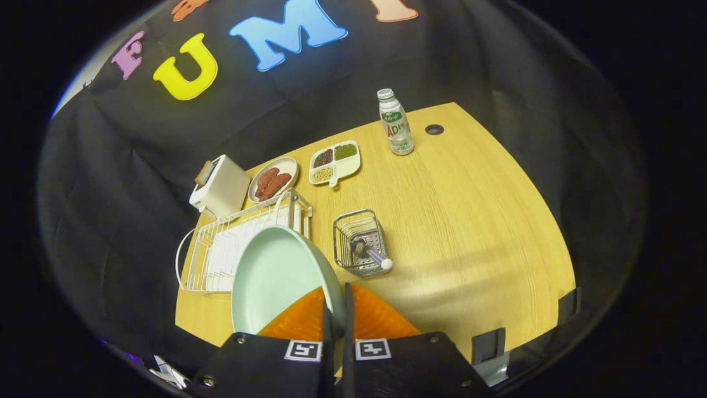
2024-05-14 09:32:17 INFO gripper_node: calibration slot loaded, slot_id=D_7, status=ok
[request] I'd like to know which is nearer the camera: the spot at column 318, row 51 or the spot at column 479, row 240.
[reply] The spot at column 479, row 240.
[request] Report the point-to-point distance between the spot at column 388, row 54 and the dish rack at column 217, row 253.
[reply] 0.951 meters.
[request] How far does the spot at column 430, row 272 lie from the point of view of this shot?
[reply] 0.320 meters.
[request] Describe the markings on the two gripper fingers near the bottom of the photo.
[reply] Each finger has a square black-and-white marker on it.
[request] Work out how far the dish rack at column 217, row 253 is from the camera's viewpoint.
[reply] 0.533 meters.
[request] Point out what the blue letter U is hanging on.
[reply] The U is yellow; it's on black cloth.
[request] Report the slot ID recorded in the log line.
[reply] The slot ID in the log line is D_7.
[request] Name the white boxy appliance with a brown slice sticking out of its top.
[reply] A toaster
